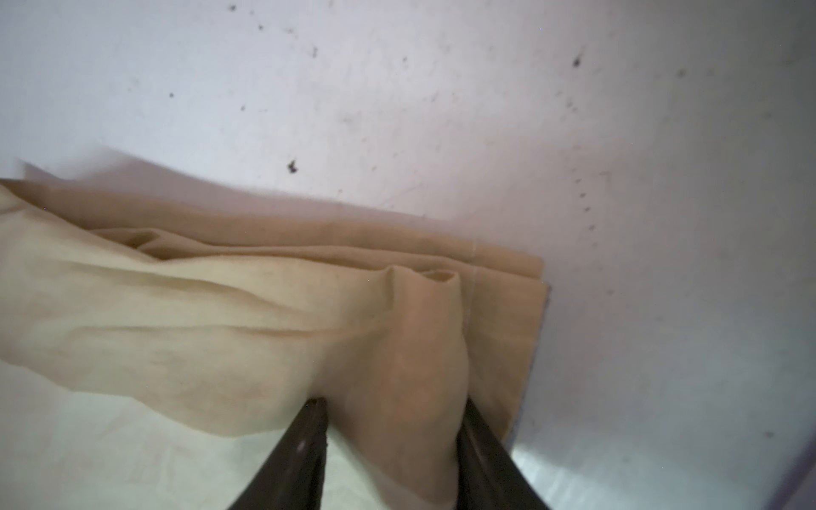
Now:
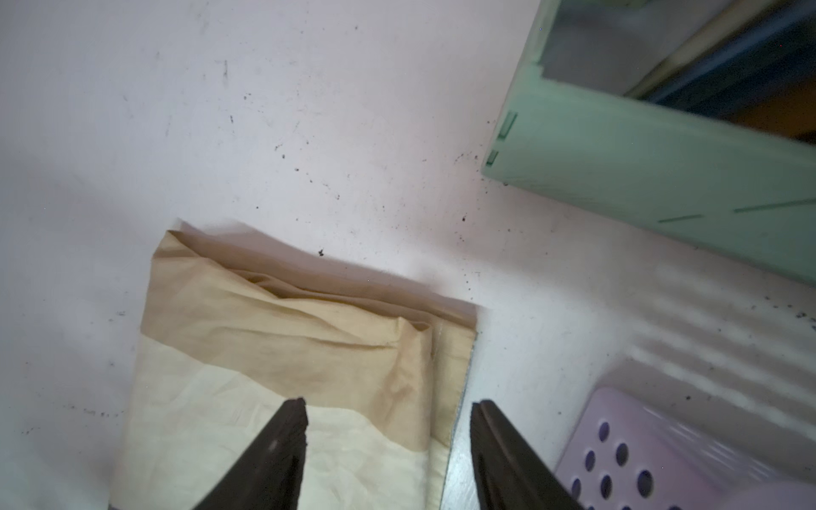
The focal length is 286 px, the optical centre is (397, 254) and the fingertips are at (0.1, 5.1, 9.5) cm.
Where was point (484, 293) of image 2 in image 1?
[618, 213]
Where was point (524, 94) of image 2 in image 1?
out of view
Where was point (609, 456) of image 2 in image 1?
out of view
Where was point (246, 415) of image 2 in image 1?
[153, 466]
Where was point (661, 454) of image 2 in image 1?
out of view
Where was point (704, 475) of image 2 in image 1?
out of view
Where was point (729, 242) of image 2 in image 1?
out of view
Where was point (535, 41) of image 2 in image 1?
out of view
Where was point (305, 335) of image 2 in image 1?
[224, 324]
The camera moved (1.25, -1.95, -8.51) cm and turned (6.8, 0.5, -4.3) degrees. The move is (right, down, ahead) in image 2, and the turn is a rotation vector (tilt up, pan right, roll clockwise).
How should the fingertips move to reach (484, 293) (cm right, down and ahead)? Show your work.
Same point in image 1: (618, 213)
Lens distortion: small
Corrected for the turn = (618, 213) rotated by (-6.8, -0.5, 4.3) degrees = (614, 264)
Shift in x = 614 − 484 = 130 px
Pixels from centre = 614 − 397 = 217 px
Depth = (focal length × move right − pixels from centre × move ahead) / shift = (286 × 1.25 − 217 × (-8.51)) / 130 = (357.5 − (-1846.67)) / 130 = 2204.17 / 130 = 17.0 cm
Right of the camera ≈ 5.2 cm
Down from the camera ≈ 2.1 cm
Offset = (right, down, depth) − fingertips = (5.2, 2.1, 17.0) − (0.1, 5.1, 9.5) = (5.1, -3.0, 7.5) cm
Between the fingers? no
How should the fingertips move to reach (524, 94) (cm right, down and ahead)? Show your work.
Same point in image 1: out of view, so can't triangulate
Estimated depth ≈ 7.9 cm
Right of the camera ≈ 3.5 cm
Down from the camera ≈ -4.1 cm
Offset = (right, down, depth) − fingertips = (3.5, -4.1, 7.9) − (0.1, 5.1, 9.5) = (3.4, -9.2, -1.6) cm
Between the fingers? no
